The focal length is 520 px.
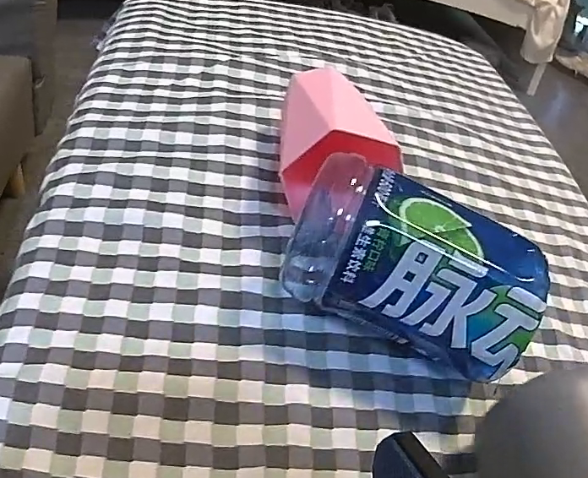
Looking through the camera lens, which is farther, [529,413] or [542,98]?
[542,98]

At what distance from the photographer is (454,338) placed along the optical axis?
0.663ft

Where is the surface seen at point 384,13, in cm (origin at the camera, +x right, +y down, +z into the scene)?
(36.2, -79.9, 172.9)

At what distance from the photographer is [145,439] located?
181 millimetres

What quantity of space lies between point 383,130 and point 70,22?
147.4cm

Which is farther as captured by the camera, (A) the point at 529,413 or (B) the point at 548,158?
(B) the point at 548,158

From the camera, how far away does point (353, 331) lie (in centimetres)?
24.1

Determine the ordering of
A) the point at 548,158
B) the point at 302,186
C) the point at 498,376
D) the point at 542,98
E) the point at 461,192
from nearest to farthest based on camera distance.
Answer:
the point at 498,376 → the point at 302,186 → the point at 461,192 → the point at 548,158 → the point at 542,98

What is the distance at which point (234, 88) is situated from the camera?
0.370m

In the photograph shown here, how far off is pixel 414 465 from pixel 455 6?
1.755m

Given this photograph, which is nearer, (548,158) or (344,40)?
(548,158)

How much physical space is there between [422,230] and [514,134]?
0.941ft

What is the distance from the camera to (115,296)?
0.731 feet

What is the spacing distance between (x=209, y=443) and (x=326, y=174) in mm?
117

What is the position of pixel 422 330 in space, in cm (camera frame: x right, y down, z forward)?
(5.3, 3.5, 20.4)

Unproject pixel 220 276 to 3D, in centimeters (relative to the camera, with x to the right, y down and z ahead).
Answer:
(-3.4, 1.8, 24.4)

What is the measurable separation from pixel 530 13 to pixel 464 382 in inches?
69.43

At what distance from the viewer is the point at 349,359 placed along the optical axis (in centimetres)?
22.9

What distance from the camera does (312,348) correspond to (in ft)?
0.752

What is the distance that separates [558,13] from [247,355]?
6.112 feet

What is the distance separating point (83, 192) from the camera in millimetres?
263

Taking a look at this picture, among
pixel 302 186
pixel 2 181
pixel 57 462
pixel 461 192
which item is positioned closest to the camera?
pixel 57 462

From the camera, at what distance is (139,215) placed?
10.25 inches
